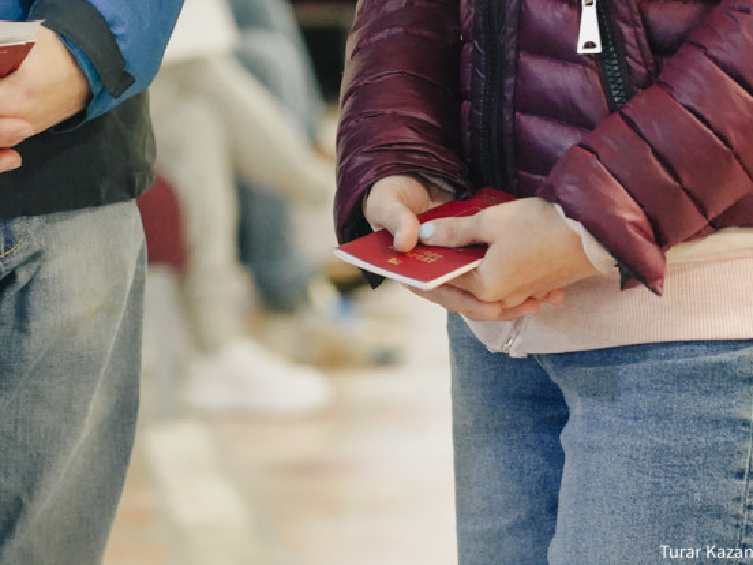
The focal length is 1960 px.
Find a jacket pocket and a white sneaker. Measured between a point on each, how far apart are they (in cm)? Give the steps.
Jacket pocket: at (585, 14), depth: about 135.3 cm
White sneaker: at (254, 382), depth: about 333.8 cm
Difference in the image plane: about 55.7 cm
Depth difference = 333.8 - 135.3 = 198.5 cm
Distance = sqrt(difference in the image plane^2 + depth difference^2) = sqrt(55.7^2 + 198.5^2) = 206.2 cm
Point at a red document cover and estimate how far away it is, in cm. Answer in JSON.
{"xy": [422, 255], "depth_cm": 138.6}
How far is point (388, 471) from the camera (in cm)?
292.7
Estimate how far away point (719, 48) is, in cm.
129.1
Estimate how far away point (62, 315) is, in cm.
154.4
